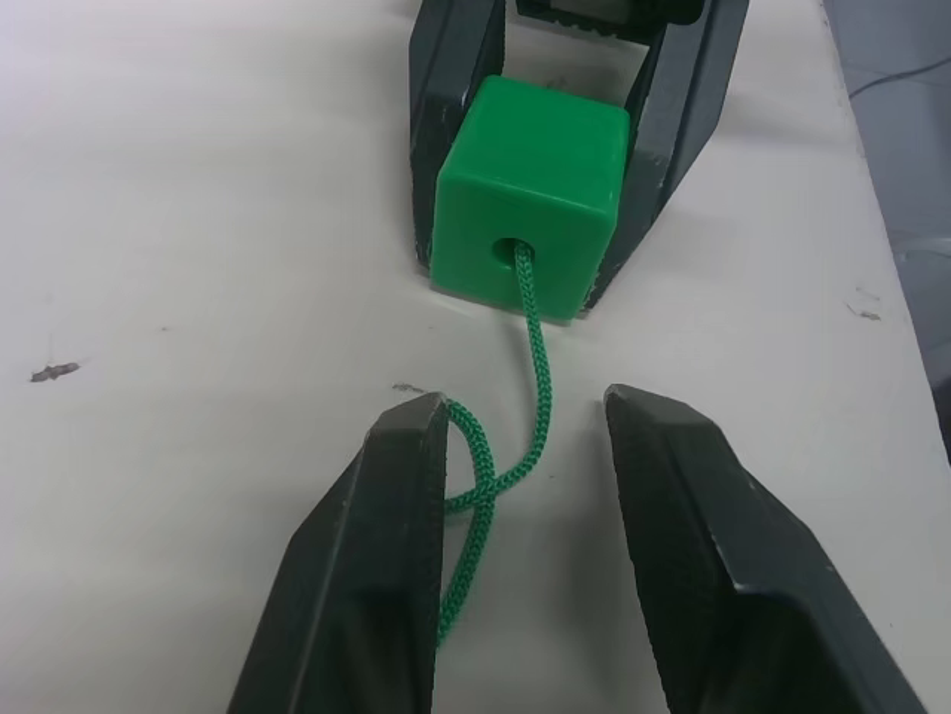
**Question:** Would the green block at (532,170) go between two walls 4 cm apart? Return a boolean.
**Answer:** True

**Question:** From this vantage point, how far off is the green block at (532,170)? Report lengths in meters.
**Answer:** 0.095 m

